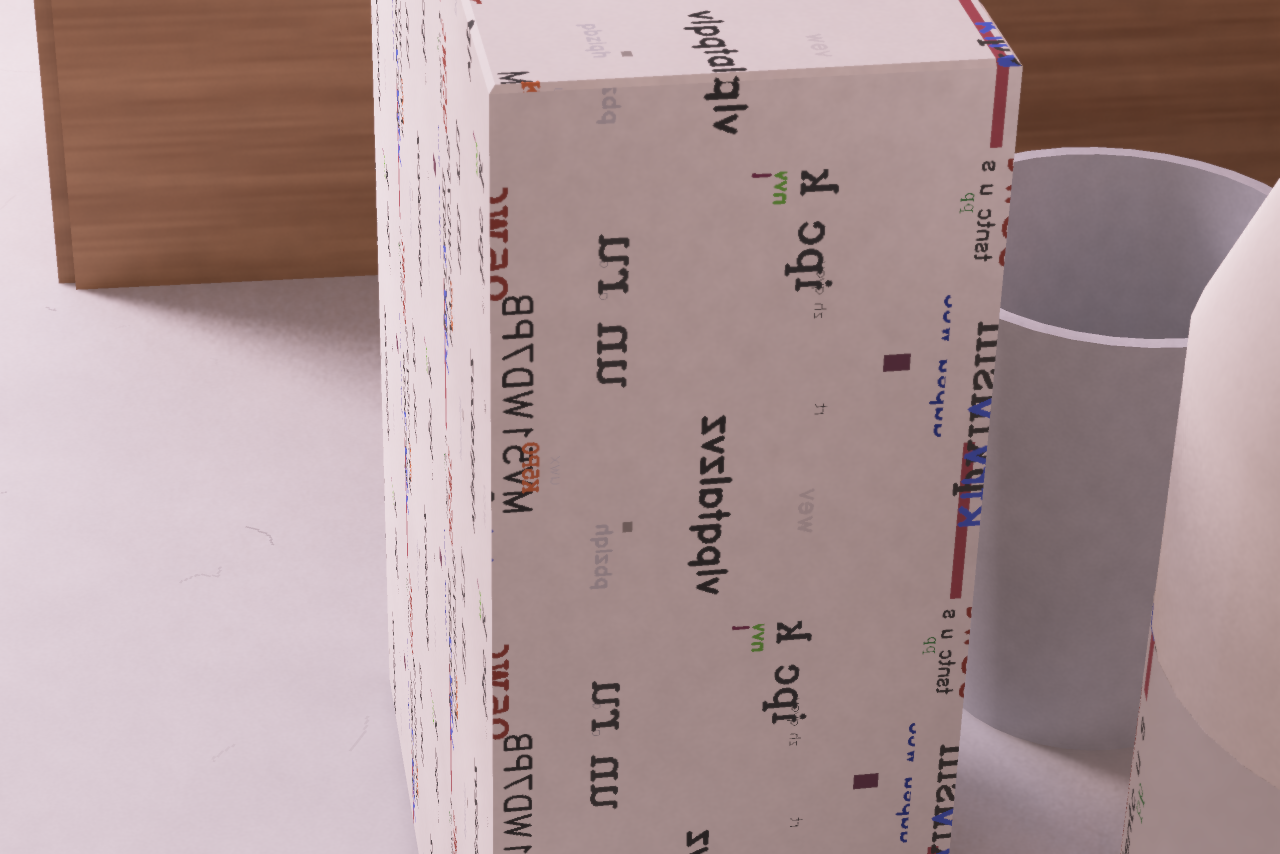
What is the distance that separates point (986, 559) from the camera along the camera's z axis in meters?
0.55

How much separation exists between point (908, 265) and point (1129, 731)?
221mm

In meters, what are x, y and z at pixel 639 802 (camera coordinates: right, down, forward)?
(0.000, 0.049, 0.402)

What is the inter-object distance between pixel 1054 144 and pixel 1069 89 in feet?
0.05

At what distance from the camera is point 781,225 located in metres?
0.36

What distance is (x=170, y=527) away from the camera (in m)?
0.62

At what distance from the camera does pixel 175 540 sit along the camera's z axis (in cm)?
62.1

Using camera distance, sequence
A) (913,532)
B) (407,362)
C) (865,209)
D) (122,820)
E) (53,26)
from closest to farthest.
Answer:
(865,209)
(913,532)
(407,362)
(122,820)
(53,26)

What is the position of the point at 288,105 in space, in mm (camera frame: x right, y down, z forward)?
(-80, -73, 694)

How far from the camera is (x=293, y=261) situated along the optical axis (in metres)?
0.71

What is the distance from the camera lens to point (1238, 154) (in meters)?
0.74

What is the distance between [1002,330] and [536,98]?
0.19 m

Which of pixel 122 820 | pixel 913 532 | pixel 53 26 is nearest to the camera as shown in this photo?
pixel 913 532

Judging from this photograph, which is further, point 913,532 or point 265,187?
point 265,187

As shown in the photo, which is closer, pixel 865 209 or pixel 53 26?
pixel 865 209

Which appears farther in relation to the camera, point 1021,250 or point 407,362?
point 1021,250

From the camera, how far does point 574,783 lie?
0.40m

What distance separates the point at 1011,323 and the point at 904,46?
0.16 m

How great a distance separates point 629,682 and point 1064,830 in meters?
0.18

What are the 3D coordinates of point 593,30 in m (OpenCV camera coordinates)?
(-0.005, -0.047, 0.359)

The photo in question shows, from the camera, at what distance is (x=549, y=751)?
0.40 meters

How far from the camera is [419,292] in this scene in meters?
0.45

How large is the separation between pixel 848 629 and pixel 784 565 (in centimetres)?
1.4
